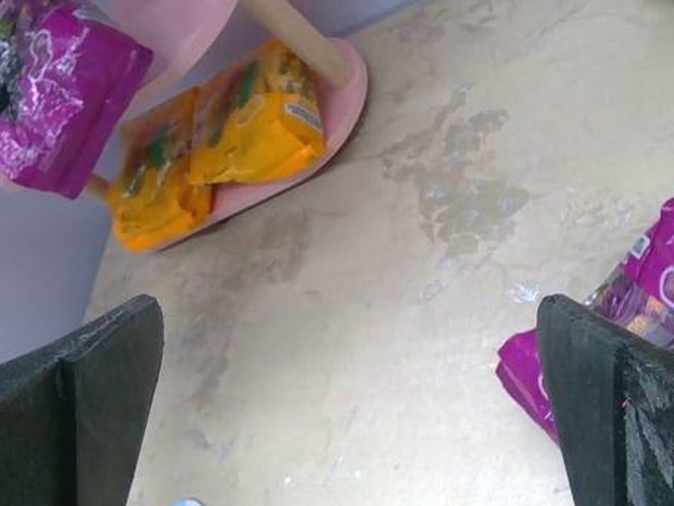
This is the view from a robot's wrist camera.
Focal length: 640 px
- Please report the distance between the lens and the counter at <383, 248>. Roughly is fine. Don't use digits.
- twenty-two inches
